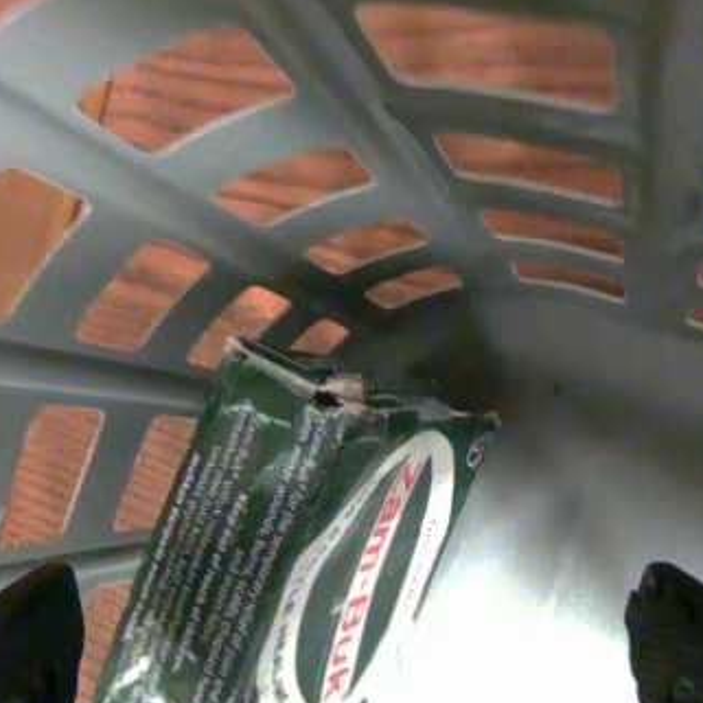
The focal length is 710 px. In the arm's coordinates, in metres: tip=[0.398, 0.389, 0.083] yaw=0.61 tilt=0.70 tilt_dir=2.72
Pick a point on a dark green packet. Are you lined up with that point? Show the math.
Dark green packet: at (327, 471)
Spot straight below the gripper: (439, 557)
Error right in the picture ≈ -0.002 m
Error up in the picture ≈ 0.017 m
Picture right, in the arm's axes = (cos(yaw), sin(yaw)) = (cos(0.61), sin(0.61)) = (0.820, 0.573)
Picture up, in the arm's axes = (-sin(yaw), cos(yaw)) = (-0.573, 0.820)
Move = error right × picture right + error up × picture up = -0.002 × (0.820, 0.573) + 0.017 × (-0.573, 0.820) = (-0.011, 0.013) m
Target = tip + move = (0.398, 0.389) + (-0.011, 0.013) = (0.387, 0.402) m
Length of the move = √((-0.011)² + 0.013²) = 0.017 m
Lined up (within 0.02 m)? 0.017 < 0.02, so yes
